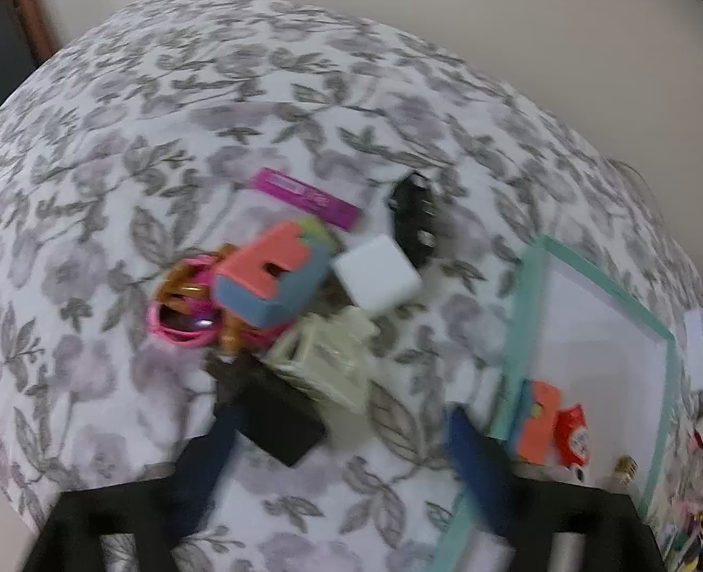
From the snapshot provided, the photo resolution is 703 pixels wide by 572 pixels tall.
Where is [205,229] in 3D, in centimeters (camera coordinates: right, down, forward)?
(-10.1, -4.2, 20.7)

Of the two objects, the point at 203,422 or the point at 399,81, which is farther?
the point at 399,81

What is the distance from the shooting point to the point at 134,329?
177 millimetres

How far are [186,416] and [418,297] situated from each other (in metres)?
0.17

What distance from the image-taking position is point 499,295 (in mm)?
223

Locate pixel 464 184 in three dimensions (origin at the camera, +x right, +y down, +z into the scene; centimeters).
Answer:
(9.4, -8.7, 25.3)

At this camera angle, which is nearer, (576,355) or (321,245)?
(321,245)

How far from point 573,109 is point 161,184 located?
501mm

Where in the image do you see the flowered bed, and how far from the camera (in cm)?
(131, 171), 21.6 cm

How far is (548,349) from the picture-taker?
213 mm

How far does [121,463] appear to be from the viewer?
145 mm

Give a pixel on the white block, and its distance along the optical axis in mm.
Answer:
(376,271), 187 mm

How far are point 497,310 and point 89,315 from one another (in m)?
0.29

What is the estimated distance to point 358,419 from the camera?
0.593 ft

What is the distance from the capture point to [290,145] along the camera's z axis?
0.24 meters

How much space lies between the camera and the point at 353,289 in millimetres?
180

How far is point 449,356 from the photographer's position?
20.2 centimetres

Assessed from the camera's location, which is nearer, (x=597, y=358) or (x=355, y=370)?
(x=355, y=370)

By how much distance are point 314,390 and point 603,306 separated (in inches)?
10.61
